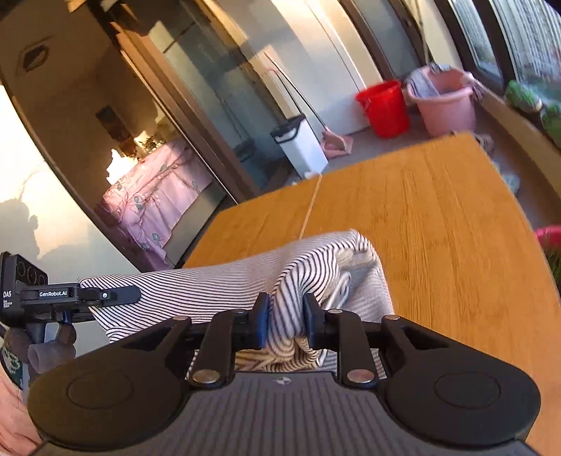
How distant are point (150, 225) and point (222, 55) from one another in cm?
137.6

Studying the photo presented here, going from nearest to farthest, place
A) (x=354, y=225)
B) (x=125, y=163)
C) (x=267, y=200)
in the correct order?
(x=354, y=225) → (x=267, y=200) → (x=125, y=163)

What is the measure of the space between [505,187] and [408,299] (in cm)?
17.3

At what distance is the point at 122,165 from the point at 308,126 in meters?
2.865

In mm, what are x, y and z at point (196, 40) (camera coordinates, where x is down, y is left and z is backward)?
(-1571, 692, -1539)

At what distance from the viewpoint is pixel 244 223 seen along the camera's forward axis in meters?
0.477

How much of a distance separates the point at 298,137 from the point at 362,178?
49.51 inches

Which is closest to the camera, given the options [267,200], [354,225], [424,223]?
[424,223]

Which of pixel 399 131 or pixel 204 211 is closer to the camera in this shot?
pixel 399 131

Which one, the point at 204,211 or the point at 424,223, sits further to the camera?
the point at 204,211

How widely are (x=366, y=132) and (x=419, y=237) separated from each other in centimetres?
179.1

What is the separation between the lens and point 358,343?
72mm

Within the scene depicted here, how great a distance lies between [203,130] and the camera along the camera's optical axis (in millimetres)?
1257

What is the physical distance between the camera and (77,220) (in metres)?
0.627

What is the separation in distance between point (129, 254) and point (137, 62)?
1.006m

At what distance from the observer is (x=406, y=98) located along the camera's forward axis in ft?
4.635

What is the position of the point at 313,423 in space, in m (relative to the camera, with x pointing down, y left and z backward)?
(0.040, -0.006, -0.046)

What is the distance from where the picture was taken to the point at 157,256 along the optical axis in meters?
1.496

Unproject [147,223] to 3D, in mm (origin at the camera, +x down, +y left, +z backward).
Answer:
(-92, 840, -1449)

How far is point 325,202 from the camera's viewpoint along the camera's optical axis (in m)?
0.375

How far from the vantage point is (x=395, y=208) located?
0.932ft

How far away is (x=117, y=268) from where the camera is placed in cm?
72.4

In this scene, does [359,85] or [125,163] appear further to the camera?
[125,163]
